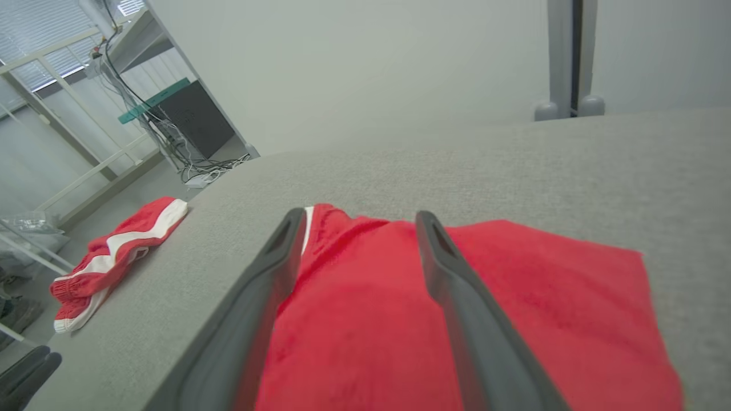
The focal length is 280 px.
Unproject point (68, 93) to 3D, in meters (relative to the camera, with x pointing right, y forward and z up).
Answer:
(-2.880, 2.598, 1.092)

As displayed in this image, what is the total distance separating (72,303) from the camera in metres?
0.343

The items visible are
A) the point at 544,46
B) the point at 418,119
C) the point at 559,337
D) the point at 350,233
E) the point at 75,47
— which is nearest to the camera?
the point at 559,337

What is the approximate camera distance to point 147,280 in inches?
13.58

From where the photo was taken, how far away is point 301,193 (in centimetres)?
35.2

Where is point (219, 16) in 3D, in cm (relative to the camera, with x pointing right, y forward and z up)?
(-38.7, 73.7, 50.9)

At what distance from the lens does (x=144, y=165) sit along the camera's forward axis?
288.5 cm

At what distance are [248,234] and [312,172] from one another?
0.126m

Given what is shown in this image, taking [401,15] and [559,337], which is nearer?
[559,337]

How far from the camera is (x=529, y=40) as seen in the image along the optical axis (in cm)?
46.6

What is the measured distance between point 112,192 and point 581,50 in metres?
3.646

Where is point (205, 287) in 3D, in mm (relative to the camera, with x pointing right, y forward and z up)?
(-157, 278, -83)

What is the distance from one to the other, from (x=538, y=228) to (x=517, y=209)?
0.024 metres

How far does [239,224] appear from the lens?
1.155ft

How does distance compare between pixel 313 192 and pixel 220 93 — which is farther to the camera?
pixel 220 93

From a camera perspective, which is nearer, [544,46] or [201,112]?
[544,46]

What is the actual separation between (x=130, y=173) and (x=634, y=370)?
3.685m

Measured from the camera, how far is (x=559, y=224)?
181mm

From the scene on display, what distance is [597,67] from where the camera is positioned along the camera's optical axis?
0.453 metres

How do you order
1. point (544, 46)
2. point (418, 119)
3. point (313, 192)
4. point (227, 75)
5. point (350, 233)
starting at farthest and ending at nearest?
point (227, 75), point (418, 119), point (544, 46), point (313, 192), point (350, 233)

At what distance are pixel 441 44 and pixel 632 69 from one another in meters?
0.317

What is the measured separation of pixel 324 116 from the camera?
0.814 metres

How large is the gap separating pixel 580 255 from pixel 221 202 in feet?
1.476
